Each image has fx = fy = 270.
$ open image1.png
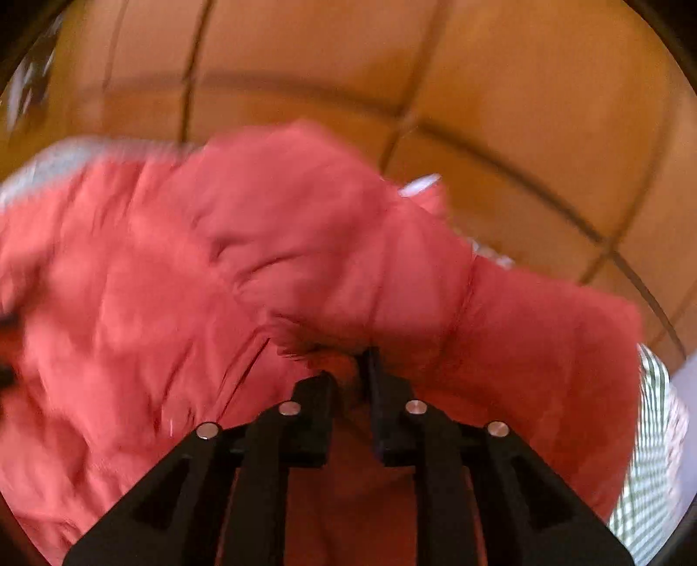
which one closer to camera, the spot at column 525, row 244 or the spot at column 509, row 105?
Of the spot at column 509, row 105 and the spot at column 525, row 244, the one nearer the lens is the spot at column 509, row 105.

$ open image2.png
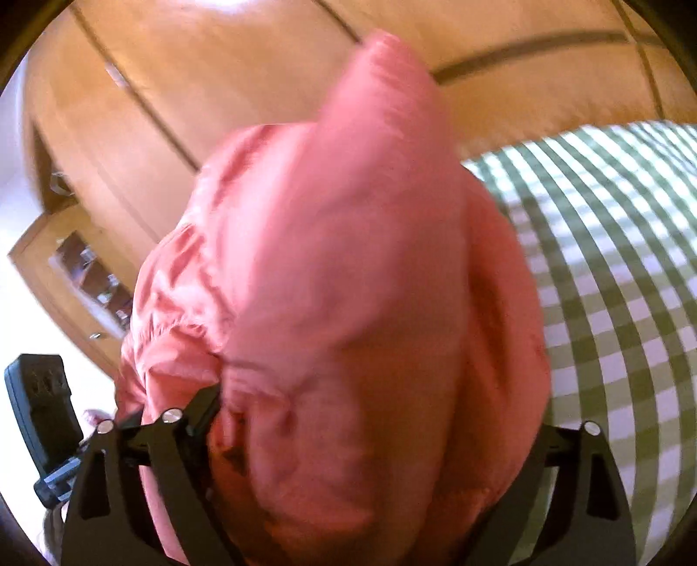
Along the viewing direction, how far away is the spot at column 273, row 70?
The distance from the camera to the spot at column 273, row 70 is 287 millimeters.

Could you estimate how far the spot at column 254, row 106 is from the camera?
The spot at column 254, row 106 lies at roughly 339 millimeters from the camera.

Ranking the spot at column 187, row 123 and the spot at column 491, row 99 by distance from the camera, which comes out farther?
In terms of distance to the camera, between the spot at column 187, row 123 and the spot at column 491, row 99 the larger belongs to the spot at column 187, row 123.

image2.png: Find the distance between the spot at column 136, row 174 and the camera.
As far as I can tell, the spot at column 136, row 174 is 487 millimeters from the camera.

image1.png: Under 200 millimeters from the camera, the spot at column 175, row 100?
Nope.

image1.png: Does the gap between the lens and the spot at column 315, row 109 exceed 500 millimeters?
Nope.

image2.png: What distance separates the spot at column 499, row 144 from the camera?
From where the picture was taken, the spot at column 499, row 144 is about 276 millimeters away.

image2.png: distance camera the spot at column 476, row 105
Relative to the camera, the spot at column 476, row 105 sits at a depth of 249 millimeters.

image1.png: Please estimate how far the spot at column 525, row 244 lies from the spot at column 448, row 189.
The real-world distance between the spot at column 525, row 244 and the spot at column 448, row 189 is approximately 147 millimeters.

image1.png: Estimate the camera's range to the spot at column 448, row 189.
The photo places the spot at column 448, row 189 at a depth of 327 millimeters.

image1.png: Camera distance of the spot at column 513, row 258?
The spot at column 513, row 258 appears at a camera distance of 349 millimeters.

